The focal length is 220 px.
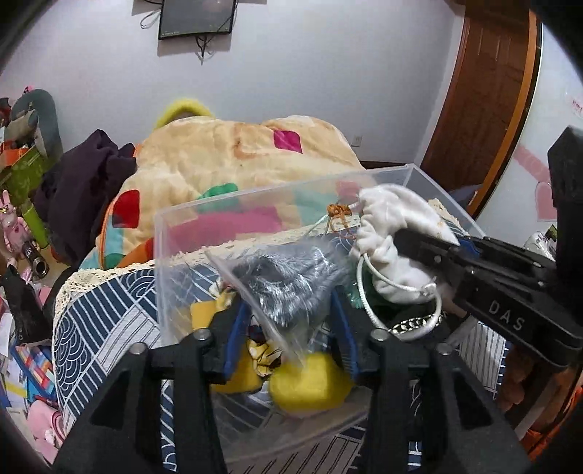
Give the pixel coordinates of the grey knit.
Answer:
[291,285]

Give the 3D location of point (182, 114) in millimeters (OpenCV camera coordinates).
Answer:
(-632, -705, 1050)

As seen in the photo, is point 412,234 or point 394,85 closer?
point 412,234

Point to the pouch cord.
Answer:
(368,291)

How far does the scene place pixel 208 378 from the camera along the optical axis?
0.063 meters

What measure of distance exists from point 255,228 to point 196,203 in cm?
5.9

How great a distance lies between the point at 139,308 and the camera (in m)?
0.161

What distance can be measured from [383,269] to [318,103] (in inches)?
59.54

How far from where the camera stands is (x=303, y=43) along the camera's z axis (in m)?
0.976

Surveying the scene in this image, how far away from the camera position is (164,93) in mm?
927

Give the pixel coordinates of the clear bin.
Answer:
(171, 263)

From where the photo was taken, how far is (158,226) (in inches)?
5.13

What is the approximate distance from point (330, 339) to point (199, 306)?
0.089m

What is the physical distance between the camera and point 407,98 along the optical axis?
1.456 m

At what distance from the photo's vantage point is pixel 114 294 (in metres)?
0.166

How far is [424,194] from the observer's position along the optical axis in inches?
8.24

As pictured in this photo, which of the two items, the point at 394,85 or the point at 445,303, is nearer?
the point at 445,303

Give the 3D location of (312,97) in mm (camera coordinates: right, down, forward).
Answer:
(135, -917, 1276)

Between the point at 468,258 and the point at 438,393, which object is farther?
the point at 468,258

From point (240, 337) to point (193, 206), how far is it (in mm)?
102
